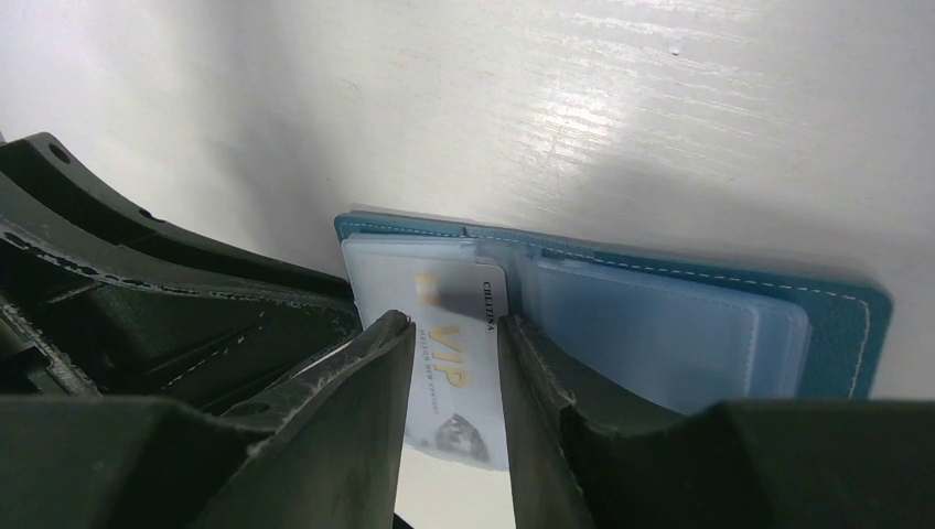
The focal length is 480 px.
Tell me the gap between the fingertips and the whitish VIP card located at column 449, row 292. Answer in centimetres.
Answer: 0.9 cm.
